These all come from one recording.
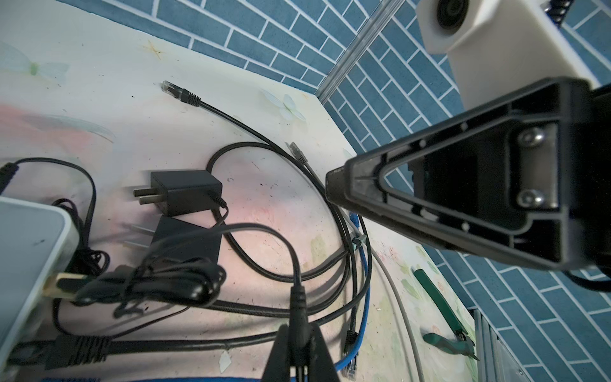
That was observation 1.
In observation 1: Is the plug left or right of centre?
left

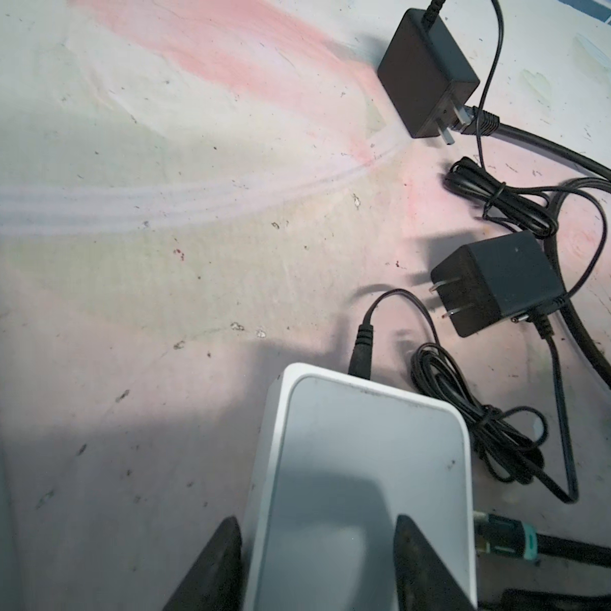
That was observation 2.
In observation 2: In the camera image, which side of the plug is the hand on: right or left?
left

